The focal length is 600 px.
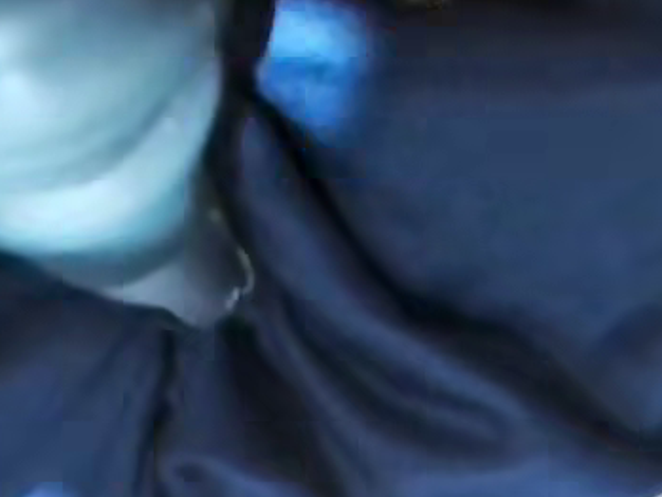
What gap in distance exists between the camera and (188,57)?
65mm

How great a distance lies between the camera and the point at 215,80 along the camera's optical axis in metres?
0.070

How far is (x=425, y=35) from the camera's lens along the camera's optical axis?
0.251ft

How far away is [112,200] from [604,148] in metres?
0.064

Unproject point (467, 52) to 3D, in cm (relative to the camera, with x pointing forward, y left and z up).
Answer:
(7.7, -1.6, 2.4)

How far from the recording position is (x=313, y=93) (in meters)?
0.080

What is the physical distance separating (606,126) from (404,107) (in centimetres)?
3.4

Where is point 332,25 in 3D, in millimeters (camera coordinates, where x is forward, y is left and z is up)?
(79, 0, 28)

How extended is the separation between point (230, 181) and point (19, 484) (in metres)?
0.059

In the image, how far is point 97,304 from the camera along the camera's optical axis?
3.43 inches

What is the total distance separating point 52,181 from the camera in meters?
0.064

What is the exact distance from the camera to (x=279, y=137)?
8.0 centimetres

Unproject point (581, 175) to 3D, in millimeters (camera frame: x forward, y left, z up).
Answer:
(82, -32, 9)

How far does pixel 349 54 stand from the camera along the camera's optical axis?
0.078m

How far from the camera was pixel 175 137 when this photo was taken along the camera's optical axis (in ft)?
0.227

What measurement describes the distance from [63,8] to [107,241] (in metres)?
0.031

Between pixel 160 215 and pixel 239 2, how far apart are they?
0.029 m
